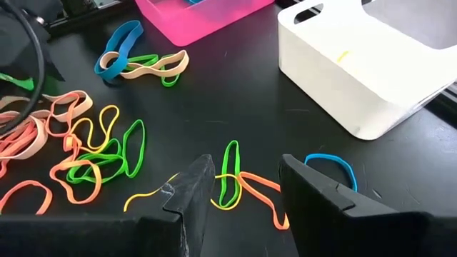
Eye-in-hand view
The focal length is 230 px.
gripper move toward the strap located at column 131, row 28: left by 20 cm / up by 8 cm / forward by 38 cm
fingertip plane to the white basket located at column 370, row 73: 24 cm
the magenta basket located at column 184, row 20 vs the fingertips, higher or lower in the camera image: higher
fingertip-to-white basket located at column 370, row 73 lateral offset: right by 19 cm
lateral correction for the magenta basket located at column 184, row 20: left
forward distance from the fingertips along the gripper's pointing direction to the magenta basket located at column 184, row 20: 31 cm
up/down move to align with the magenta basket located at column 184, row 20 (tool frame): up by 8 cm
